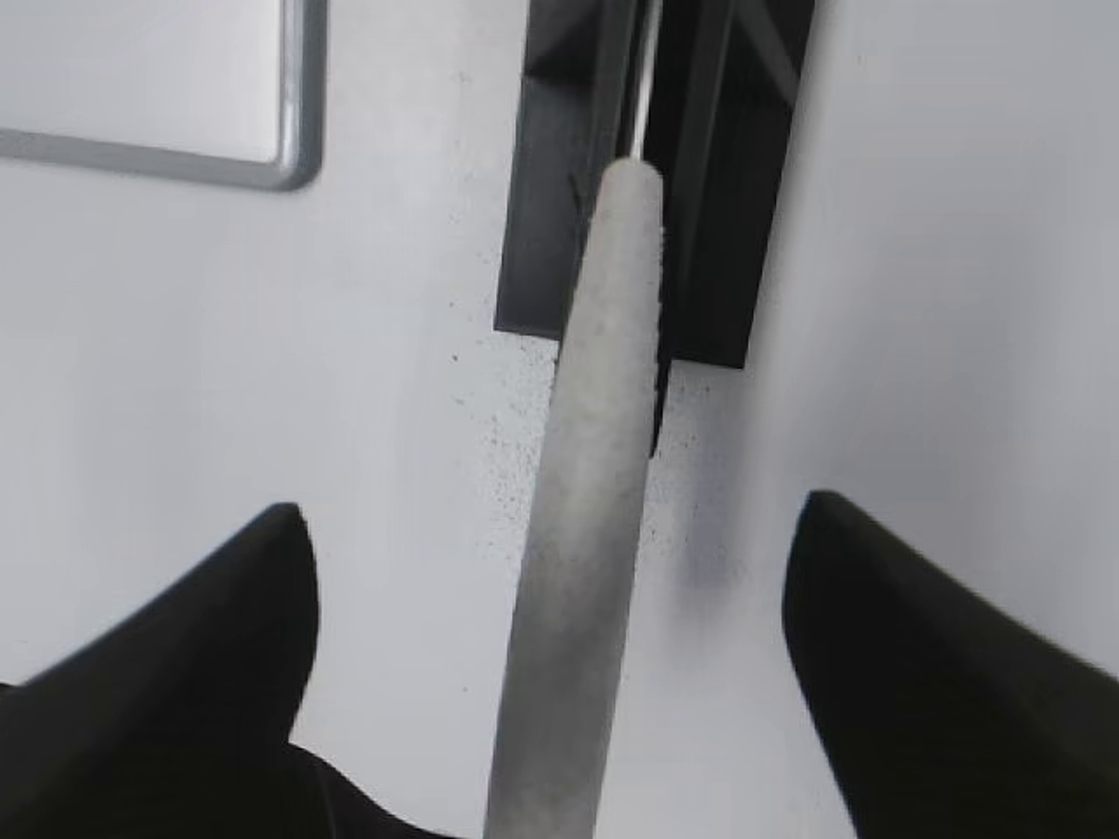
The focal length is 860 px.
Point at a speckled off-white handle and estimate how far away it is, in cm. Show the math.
Pixel: (584, 528)
Opposite edges: (535, 495), (642, 511)
Size in the image = √((642 - 535)² + (511 - 495)²) = 108 px
Physical size ≈ 1.7 cm
Distance = focal length × physical size / size in the image = 860 × 1.7 / 108 = 13.5 cm
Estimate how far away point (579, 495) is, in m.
0.129
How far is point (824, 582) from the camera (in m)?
0.107
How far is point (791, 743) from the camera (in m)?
0.291
